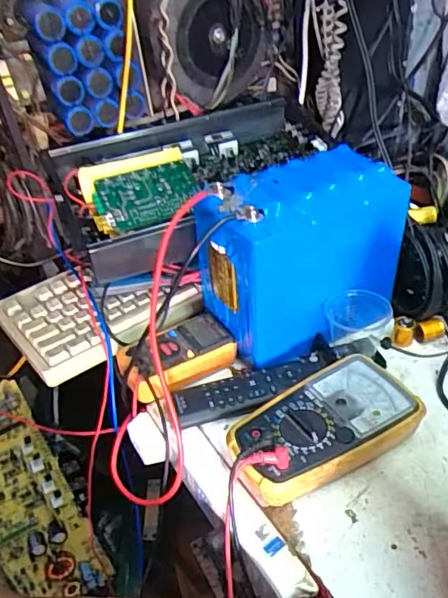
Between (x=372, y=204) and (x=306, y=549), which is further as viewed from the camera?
(x=372, y=204)

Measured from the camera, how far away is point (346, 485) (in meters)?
0.45

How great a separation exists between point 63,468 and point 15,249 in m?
0.30

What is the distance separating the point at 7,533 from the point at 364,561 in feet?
1.63

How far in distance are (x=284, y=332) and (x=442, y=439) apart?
179 millimetres

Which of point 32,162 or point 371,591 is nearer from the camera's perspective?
point 371,591

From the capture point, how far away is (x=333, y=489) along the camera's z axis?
44.7 centimetres

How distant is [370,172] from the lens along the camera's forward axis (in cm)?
51.8

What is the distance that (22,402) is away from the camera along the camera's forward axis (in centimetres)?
66.4

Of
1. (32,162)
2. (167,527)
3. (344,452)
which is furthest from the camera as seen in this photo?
(167,527)

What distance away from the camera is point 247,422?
0.47 metres

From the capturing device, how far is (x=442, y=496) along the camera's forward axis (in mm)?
438

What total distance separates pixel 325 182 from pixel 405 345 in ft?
0.66

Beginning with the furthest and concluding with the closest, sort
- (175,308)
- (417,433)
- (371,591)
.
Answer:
1. (175,308)
2. (417,433)
3. (371,591)

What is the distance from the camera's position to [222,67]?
30.40 inches

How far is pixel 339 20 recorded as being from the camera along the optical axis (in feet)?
2.32

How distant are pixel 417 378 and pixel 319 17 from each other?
476 mm

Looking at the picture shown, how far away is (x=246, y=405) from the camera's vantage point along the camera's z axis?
0.51m

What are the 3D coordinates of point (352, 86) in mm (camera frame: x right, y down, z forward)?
(162, -268, 704)

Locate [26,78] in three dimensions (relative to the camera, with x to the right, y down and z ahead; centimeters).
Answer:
(-23.9, -26.6, 68.1)

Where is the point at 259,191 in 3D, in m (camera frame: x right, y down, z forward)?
(0.033, -0.099, 0.512)

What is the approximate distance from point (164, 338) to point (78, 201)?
0.650 ft

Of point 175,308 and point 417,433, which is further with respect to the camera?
point 175,308
